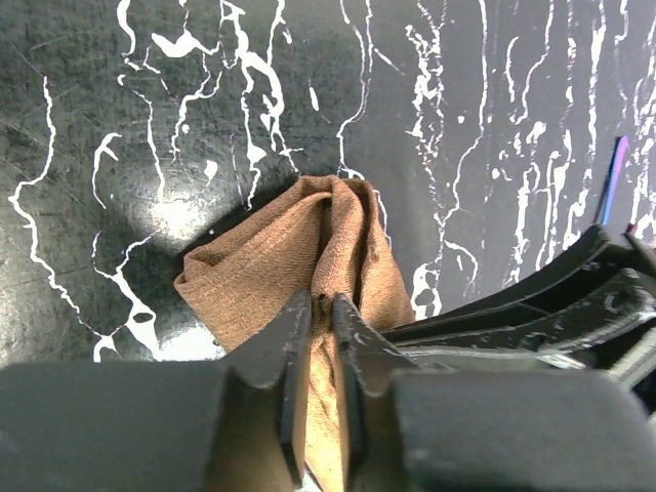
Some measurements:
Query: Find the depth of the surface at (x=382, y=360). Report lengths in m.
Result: That's 0.084 meters.
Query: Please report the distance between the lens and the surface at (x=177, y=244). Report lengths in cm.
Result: I'd estimate 16.2 centimeters.
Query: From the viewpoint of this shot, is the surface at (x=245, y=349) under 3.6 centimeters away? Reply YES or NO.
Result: NO
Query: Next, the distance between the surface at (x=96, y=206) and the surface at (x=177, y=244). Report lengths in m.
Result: roughly 0.032 meters
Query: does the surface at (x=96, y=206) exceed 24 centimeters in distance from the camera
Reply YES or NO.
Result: NO
